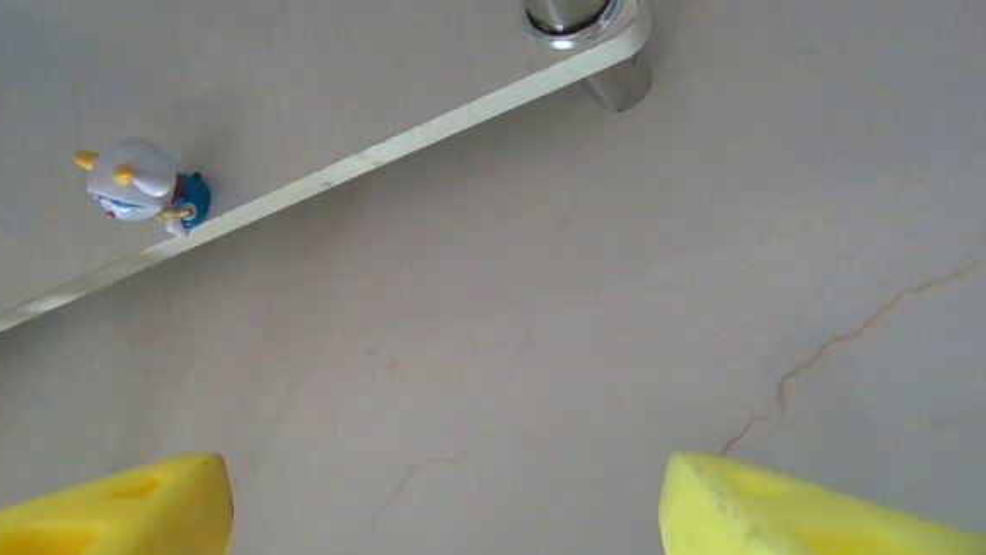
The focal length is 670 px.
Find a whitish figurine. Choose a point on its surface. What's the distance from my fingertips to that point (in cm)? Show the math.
Where the fingertips would meet: pixel (446, 485), depth ≈ 9.4 cm
Whitish figurine: pixel (135, 181), depth ≈ 22.1 cm
Ahead = object depth − fingertip depth = 22.1 − 9.4 = 12.7 cm
Right of the fingertips ≈ -10.1 cm
Down from the fingertips ≈ -5.5 cm
Total distance = √(ahead² + right² + down²) = √(12.7² + (-10.1)² + (-5.5)²) = 17.1 cm
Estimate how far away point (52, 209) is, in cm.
30.4
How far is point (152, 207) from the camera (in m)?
0.229
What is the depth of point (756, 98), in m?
0.232
